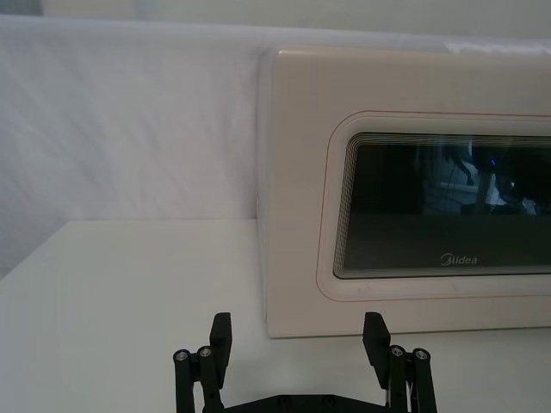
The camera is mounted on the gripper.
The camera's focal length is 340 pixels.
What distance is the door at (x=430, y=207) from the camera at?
Around 27.5cm
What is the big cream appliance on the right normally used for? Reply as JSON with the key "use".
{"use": "heating food"}
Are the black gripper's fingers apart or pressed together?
Apart
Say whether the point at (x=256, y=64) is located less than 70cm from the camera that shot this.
Yes
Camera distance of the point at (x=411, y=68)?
Around 22.2cm
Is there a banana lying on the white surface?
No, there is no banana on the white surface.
